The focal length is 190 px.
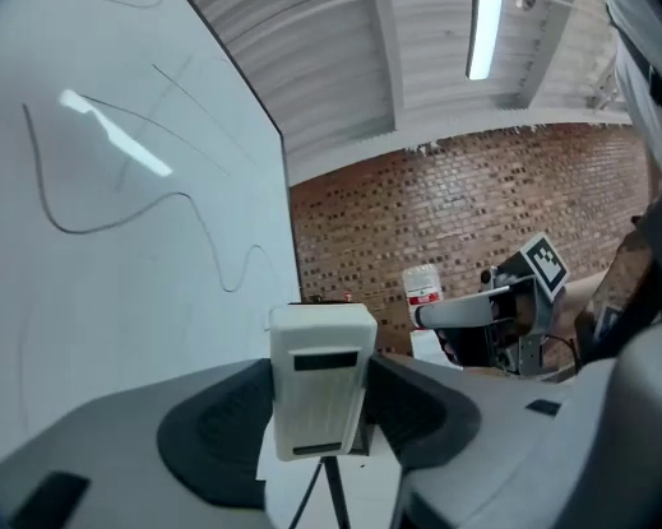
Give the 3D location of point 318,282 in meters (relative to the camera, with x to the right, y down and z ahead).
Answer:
(-0.131, 0.184, 1.967)

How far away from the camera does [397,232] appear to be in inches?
70.46

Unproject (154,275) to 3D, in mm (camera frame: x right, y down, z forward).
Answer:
(-156, 12, 134)

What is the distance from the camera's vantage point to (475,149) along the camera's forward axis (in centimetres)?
157.7

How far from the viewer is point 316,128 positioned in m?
1.938

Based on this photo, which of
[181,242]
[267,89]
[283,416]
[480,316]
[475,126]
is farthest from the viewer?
[475,126]

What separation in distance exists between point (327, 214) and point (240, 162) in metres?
1.775

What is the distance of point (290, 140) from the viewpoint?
6.832 ft

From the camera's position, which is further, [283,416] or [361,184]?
[361,184]

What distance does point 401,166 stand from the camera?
1841 millimetres

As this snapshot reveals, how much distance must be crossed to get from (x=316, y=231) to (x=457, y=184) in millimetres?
1532

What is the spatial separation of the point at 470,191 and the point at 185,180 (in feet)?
7.113

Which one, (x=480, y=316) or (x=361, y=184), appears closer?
(x=480, y=316)

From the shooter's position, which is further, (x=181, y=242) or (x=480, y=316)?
(x=181, y=242)

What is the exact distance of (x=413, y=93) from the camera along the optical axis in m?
1.498

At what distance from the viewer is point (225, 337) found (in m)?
0.203

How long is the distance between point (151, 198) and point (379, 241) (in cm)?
182.2

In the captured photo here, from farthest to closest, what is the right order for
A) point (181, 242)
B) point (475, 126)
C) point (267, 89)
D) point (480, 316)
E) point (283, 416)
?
point (475, 126) > point (267, 89) > point (181, 242) > point (480, 316) > point (283, 416)

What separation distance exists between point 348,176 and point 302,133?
2.586ft

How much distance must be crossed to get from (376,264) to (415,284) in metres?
0.504

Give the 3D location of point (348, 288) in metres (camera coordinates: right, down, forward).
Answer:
(0.174, 0.237, 1.864)

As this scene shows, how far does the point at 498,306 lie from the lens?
142 millimetres

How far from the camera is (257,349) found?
0.842ft
